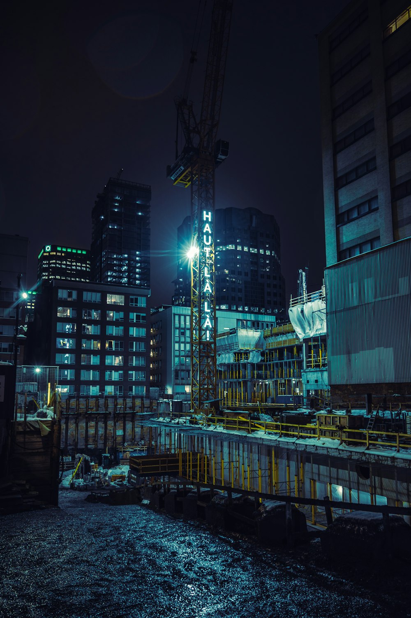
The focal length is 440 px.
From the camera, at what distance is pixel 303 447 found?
22781 millimetres

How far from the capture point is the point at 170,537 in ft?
35.0

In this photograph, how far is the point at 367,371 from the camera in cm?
3462

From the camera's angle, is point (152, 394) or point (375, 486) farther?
point (152, 394)

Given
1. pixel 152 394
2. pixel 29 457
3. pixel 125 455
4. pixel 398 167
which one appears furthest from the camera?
pixel 152 394

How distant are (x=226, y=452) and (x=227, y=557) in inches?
857

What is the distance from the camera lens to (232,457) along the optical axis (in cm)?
2897

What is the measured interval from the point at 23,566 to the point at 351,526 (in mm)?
6540

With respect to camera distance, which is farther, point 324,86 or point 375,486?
point 324,86

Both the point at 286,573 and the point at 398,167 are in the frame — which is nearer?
the point at 286,573

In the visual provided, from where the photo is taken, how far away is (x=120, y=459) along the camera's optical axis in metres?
53.5

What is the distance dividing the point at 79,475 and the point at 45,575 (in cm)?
3825

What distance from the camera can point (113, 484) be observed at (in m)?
39.9

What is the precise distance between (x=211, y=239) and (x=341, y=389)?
1191 inches

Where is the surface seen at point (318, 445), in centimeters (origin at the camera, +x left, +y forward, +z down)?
(-562, 2206, 677)

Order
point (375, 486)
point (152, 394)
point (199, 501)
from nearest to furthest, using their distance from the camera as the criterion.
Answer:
1. point (199, 501)
2. point (375, 486)
3. point (152, 394)

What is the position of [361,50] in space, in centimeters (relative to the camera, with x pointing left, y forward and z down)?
(-1440, 4094, -2376)

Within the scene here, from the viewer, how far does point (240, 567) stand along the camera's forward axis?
27.1 feet

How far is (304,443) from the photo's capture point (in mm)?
22938

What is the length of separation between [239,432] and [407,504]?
15044 millimetres

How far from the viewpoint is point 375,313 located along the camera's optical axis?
112 ft

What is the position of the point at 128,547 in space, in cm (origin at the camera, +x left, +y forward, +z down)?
(174, 998, 536)

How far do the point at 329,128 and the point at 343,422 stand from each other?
31.9 metres
